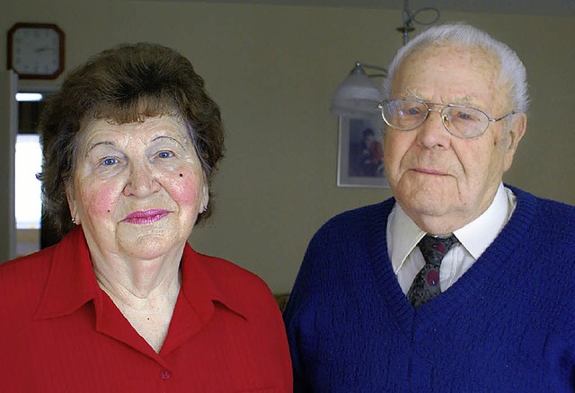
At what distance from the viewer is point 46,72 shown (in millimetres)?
5039

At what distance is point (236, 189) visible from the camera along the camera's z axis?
5.22 m

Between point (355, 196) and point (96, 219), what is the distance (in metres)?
4.06

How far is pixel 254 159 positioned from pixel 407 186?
3.82m

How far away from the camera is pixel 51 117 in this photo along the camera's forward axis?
1.46 meters

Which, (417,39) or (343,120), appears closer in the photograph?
(417,39)

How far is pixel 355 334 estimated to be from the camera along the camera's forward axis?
152 centimetres

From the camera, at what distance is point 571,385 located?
1319mm

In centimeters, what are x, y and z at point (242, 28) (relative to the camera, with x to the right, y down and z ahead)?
(-35, -132, 519)

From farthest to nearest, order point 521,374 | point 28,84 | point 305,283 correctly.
1. point 28,84
2. point 305,283
3. point 521,374

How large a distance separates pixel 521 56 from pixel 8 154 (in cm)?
401

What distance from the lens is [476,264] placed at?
1.42 m

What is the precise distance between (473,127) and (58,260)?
92 centimetres

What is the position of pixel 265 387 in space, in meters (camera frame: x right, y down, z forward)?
(-0.05, 0.43, 1.50)

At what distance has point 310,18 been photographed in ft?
17.1

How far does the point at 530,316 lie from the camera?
4.42ft

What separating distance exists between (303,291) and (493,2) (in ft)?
13.3

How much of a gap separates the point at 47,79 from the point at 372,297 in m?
4.20

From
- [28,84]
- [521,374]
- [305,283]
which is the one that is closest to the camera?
[521,374]

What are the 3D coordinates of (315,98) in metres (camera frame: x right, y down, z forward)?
(0.22, -0.78, 5.25)

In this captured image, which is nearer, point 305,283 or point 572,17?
point 305,283

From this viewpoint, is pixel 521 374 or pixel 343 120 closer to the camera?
pixel 521 374

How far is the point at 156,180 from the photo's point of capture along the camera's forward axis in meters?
1.38
